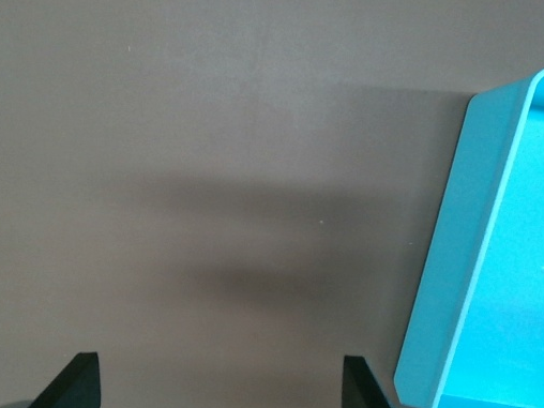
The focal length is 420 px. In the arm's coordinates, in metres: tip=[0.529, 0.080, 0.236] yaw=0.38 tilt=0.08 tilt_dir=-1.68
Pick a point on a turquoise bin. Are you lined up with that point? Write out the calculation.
Turquoise bin: pixel (496, 358)
Going straight down, the gripper lands at: (248, 230)
Offset right in the picture ≈ 0.250 m
Offset up in the picture ≈ -0.137 m
Picture right, in the arm's axes = (cos(yaw), sin(yaw)) = (cos(0.38), sin(0.38)) = (0.929, 0.371)
Picture up, in the arm's axes = (-sin(yaw), cos(yaw)) = (-0.371, 0.929)
Move = offset right × picture right + offset up × picture up = 0.250 × (0.929, 0.371) + (-0.137) × (-0.371, 0.929) = (0.283, -0.035) m
New position = tip + move = (0.529, 0.080) + (0.283, -0.035) = (0.812, 0.045) m
Length of the move = √(0.283² + (-0.035)²) = 0.285 m
Lined up (within 0.02 m)? 0.285 ≥ 0.02, so no
